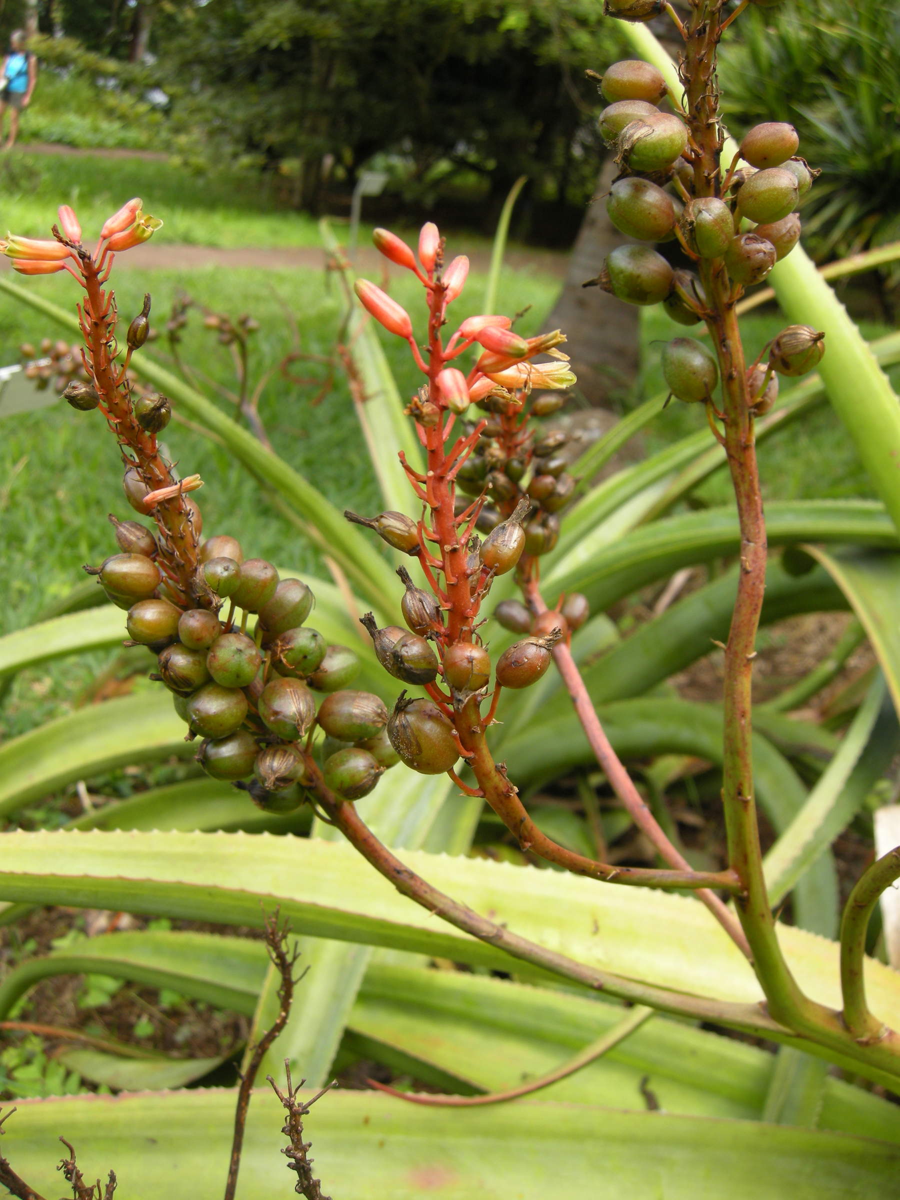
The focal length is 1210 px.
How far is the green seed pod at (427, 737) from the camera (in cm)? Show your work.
Endpoints: (422, 698), (423, 774)
Physical span ≈ 2.6 cm
Apparent span = √((423 - 422)² + (774 - 698)²) = 76 px
Distance from the camera = focal length × physical span / apparent span = 1210 × 2.6 / 76 = 41.4 cm
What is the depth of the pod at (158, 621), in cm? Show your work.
Endpoints: (127, 613), (182, 613)
Physical span ≈ 2.1 cm
Apparent span = 182 - 127 = 55 px
Distance from the camera = focal length × physical span / apparent span = 1210 × 2.1 / 55 = 46.2 cm
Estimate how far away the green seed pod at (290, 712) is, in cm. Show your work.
Endpoints: (286, 677), (286, 739)
Physical span ≈ 2.3 cm
Apparent span = 739 - 677 = 62 px
Distance from the camera = focal length × physical span / apparent span = 1210 × 2.3 / 62 = 44.9 cm
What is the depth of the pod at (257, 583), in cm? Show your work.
Endpoints: (263, 560), (248, 612)
Physical span ≈ 2.1 cm
Apparent span = √((263 - 248)² + (612 - 560)²) = 54 px
Distance from the camera = focal length × physical span / apparent span = 1210 × 2.1 / 54 = 47.1 cm
